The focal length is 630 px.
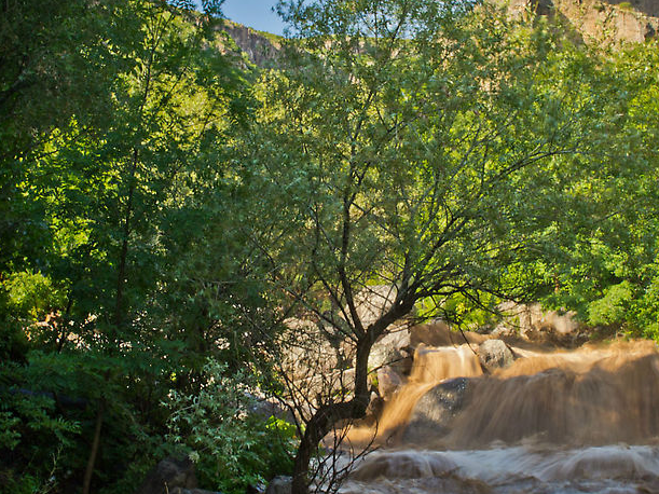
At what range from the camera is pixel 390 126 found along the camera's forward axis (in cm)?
686

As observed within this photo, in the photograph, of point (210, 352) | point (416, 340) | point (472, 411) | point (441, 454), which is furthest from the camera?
point (416, 340)

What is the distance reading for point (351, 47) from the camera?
7357 millimetres

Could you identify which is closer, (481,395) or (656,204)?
(656,204)

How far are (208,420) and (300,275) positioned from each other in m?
1.86

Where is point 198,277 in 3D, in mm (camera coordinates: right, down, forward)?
(-1356, 320, 6640)

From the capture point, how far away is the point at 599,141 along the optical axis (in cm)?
645

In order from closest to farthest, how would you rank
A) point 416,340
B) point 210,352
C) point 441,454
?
point 210,352 → point 441,454 → point 416,340

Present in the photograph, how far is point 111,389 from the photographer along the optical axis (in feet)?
21.1

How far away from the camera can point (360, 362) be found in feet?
24.6

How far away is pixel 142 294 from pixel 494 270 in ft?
12.7

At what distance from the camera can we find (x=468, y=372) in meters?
16.9

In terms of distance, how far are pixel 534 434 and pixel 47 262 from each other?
10.8m

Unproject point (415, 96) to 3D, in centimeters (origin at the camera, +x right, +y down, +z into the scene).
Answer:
(94, -163, 673)

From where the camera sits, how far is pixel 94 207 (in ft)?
22.0

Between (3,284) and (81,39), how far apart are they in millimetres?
4571

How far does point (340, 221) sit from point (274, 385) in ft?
7.11

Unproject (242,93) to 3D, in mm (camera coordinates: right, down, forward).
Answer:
(-1014, -1800, 7382)

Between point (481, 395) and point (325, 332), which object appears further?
point (481, 395)

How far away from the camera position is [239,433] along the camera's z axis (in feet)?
21.2

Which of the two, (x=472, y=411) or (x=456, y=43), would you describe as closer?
(x=456, y=43)

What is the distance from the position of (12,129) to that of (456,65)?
466cm

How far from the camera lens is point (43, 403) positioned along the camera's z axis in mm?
6267
